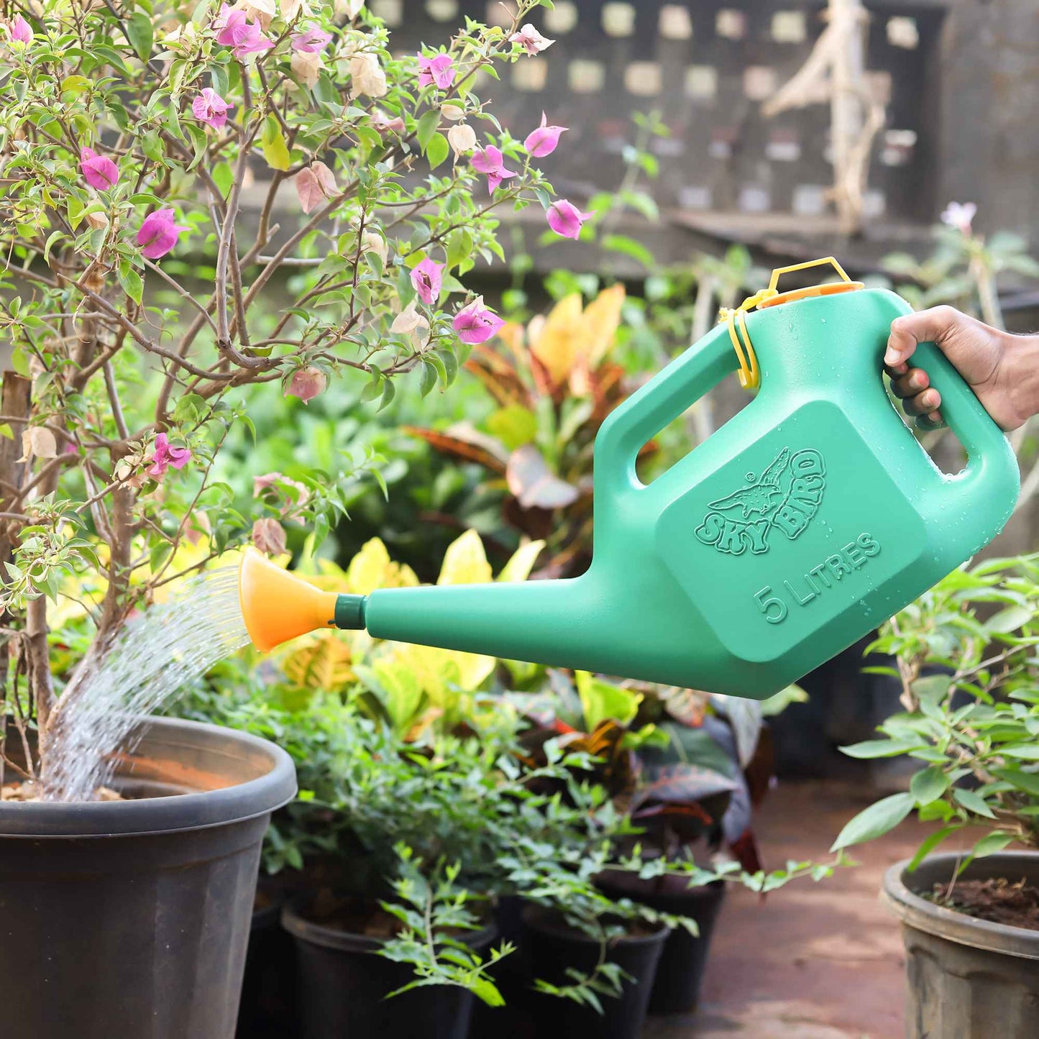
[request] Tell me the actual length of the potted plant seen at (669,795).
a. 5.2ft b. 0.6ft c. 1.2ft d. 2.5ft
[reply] c.
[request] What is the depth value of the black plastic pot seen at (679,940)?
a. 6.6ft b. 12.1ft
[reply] a.
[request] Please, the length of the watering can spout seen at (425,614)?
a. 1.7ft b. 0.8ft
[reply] b.
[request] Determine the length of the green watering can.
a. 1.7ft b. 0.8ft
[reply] a.
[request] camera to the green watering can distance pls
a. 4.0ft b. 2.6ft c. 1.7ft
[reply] a.
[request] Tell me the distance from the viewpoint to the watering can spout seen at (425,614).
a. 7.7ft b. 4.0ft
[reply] b.
